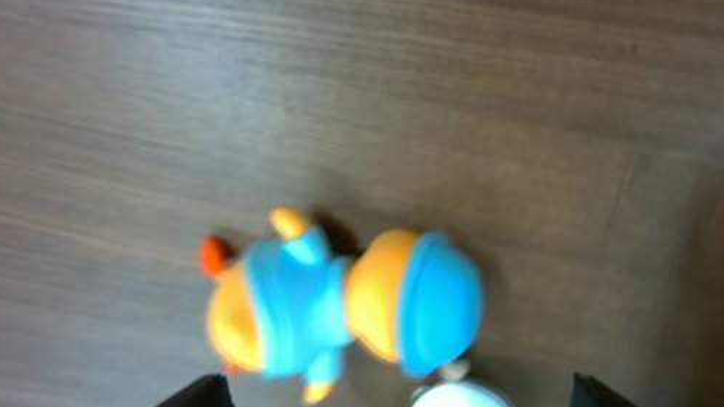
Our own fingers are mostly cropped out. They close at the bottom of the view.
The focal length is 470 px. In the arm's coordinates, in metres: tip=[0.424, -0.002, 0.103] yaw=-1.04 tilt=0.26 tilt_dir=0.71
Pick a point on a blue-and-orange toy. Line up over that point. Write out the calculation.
Blue-and-orange toy: at (303, 301)
Going straight down, the gripper lands at: (408, 292)
Error right in the picture ≈ -0.038 m
Error up in the picture ≈ -0.008 m
Picture right, in the arm's axes = (cos(yaw), sin(yaw)) = (cos(-1.04), sin(-1.04)) = (0.506, -0.862)
Picture up, in the arm's axes = (-sin(yaw), cos(yaw)) = (0.862, 0.506)
Move = error right × picture right + error up × picture up = -0.038 × (0.506, -0.862) + (-0.008) × (0.862, 0.506) = (-0.026, 0.029) m
Target = tip + move = (0.424, -0.002) + (-0.026, 0.029) = (0.398, 0.027) m
Length of the move = √((-0.026)² + 0.029²) = 0.039 m
Lined up to begin with (within 0.02 m)? 0.039 ≥ 0.02, so no
